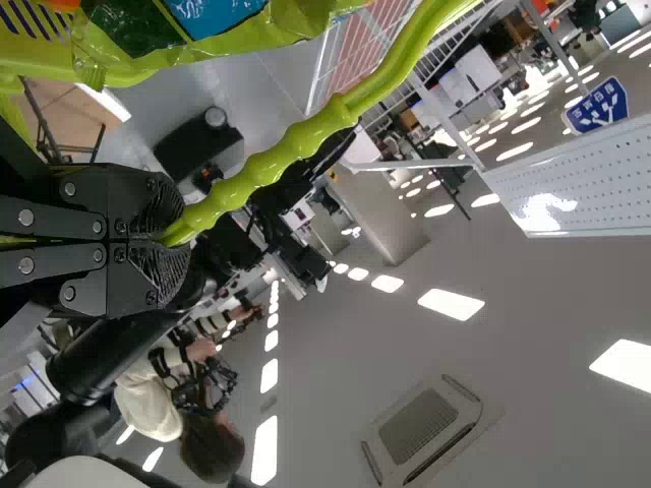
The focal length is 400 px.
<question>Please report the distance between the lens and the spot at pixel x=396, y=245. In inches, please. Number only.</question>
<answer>248.3</answer>
